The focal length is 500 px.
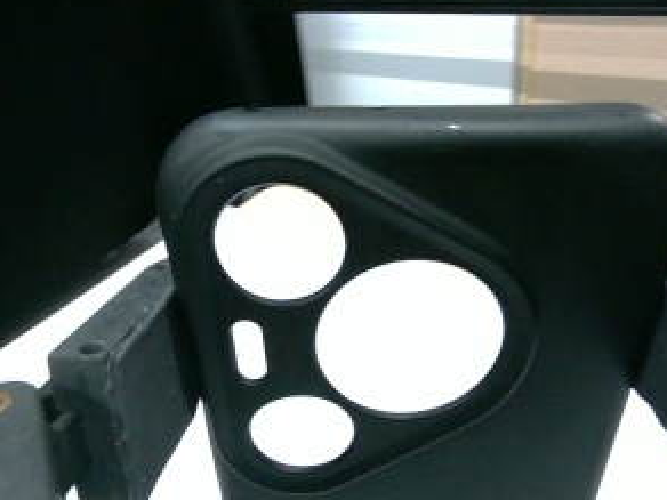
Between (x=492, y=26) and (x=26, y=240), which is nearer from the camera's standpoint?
(x=26, y=240)

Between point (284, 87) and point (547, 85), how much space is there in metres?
0.76

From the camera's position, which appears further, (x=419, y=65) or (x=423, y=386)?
(x=419, y=65)

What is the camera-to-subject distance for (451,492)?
0.340 ft

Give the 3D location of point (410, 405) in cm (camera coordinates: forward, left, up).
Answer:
(9.2, -1.4, -2.9)

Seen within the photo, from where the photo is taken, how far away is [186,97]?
1.42 metres

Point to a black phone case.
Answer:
[426,348]

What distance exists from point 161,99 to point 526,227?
1.42m

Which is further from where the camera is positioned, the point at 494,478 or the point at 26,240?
the point at 26,240

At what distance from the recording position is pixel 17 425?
0.216 ft

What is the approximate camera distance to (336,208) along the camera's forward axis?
78 millimetres

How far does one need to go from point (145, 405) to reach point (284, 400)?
24mm

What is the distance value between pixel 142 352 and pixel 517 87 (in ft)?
4.78

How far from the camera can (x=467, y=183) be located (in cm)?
7.6

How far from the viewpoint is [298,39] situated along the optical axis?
138.4 centimetres

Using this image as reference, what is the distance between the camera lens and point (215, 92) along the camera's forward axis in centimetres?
149.3

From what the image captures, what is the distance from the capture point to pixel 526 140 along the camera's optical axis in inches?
2.89

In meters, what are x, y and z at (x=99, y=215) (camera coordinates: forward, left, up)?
(1.272, 0.576, 0.085)
